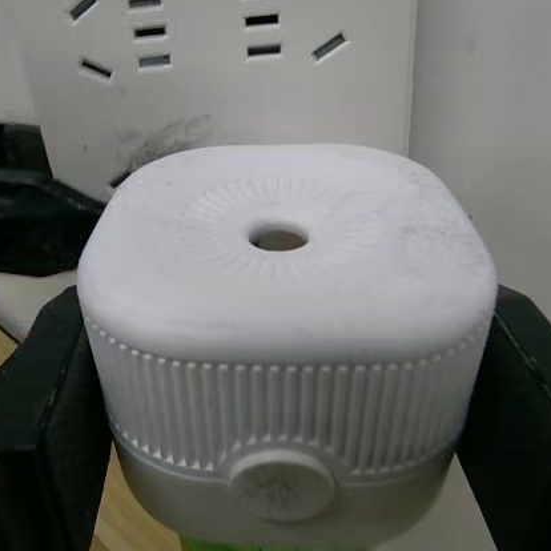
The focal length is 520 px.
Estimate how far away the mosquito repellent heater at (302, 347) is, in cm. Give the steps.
Actual span ≈ 5.0 cm
Edge pixels: (91, 347), (483, 347)
Apparent span = 483 - 91 = 392 px
Depth = focal length × actual span / apparent span = 520 × 5.0 / 392 = 6.6 cm
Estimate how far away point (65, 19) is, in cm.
10.2
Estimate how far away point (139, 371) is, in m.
0.06
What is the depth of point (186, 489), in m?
0.07
